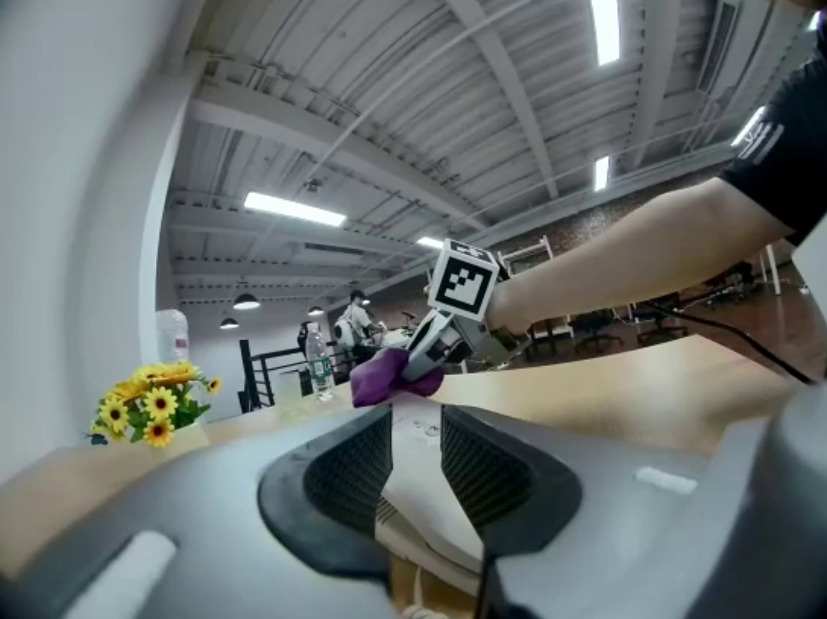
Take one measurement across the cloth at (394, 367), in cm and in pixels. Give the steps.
Actual span ~ 5.7 cm
Endpoints: (391, 350), (398, 390)
Apparent span = sqrt((398 - 391)**2 + (390 - 350)**2) = 41 px
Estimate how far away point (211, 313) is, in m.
4.411
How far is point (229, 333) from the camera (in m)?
4.582
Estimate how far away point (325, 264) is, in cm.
519.4
